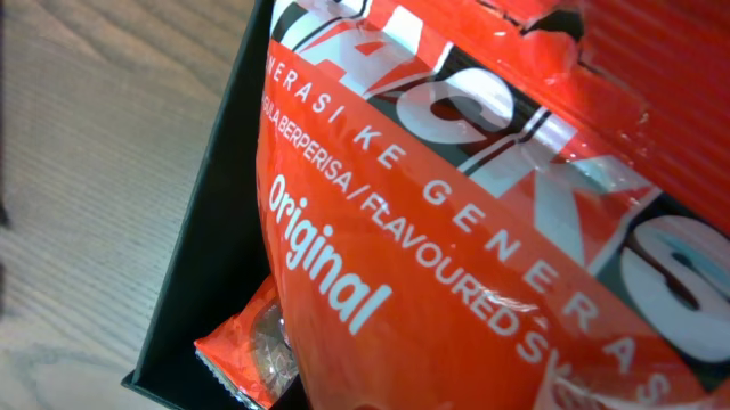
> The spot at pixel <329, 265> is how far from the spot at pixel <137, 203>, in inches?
That's roughly 7.9 in.
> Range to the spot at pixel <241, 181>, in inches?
Approximately 5.8 in.
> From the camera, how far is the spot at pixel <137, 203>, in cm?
About 22.4 cm from the camera.
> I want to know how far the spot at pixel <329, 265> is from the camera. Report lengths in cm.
Depth: 7.4 cm.
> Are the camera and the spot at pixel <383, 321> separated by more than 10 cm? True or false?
False
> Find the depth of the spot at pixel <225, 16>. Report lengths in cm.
20.2 cm, roughly.
